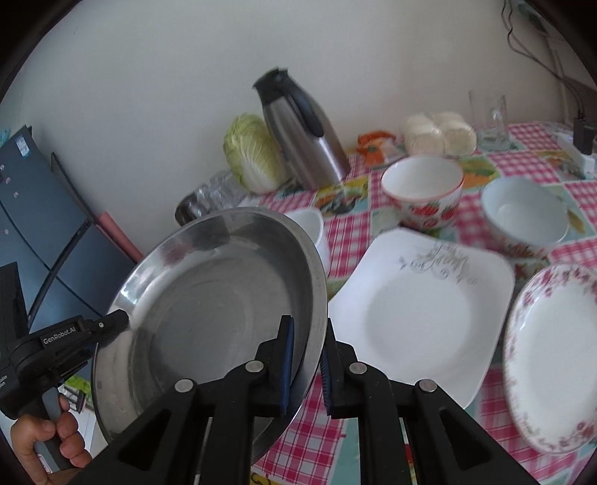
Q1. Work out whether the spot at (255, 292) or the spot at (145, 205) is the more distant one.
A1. The spot at (145, 205) is farther.

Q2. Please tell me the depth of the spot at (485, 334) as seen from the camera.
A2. Depth: 141 mm.

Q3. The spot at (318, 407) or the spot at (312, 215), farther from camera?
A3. The spot at (312, 215) is the more distant one.

